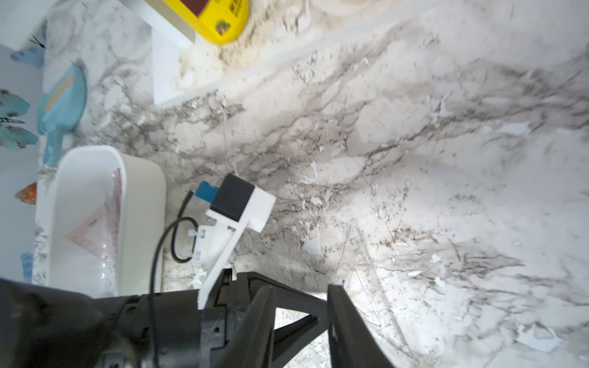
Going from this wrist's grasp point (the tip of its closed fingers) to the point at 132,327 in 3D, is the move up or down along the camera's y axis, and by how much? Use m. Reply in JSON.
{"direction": "down", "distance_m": 0.030}

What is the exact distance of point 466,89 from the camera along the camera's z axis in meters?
0.184

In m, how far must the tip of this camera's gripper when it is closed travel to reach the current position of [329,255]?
0.130

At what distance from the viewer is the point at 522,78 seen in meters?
0.171

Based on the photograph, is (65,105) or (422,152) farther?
(65,105)

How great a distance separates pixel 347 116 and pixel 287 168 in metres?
0.084

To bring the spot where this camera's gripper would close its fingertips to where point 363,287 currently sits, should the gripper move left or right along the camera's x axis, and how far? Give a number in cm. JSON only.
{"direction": "right", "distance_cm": 6.7}

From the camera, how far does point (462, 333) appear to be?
0.574ft

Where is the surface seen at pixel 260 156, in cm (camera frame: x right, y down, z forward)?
(-4.4, -3.0, 25.7)

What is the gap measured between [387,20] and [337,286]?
0.239m

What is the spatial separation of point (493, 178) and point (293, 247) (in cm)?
19.3

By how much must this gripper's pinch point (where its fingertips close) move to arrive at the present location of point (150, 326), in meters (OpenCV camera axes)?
(-0.088, 0.030, 0.029)

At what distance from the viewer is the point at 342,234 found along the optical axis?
21.6 cm

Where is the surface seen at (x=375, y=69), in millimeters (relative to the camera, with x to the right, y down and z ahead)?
(82, -109, 213)

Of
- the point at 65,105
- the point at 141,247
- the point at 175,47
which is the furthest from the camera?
the point at 65,105

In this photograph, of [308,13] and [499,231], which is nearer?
[499,231]

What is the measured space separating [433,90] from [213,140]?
0.260 m

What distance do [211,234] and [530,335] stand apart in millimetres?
257

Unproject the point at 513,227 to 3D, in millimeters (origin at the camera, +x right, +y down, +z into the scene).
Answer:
(177, 34, 167)

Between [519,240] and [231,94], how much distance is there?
1.079ft

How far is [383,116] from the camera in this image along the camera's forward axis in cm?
20.8

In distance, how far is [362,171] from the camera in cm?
21.2

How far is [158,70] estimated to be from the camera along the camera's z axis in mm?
310

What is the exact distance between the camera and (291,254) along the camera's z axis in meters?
0.235

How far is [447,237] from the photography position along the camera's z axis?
18.3cm

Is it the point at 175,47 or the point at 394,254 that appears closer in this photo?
the point at 394,254

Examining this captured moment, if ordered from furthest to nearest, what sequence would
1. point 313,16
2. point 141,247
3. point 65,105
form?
point 65,105
point 141,247
point 313,16
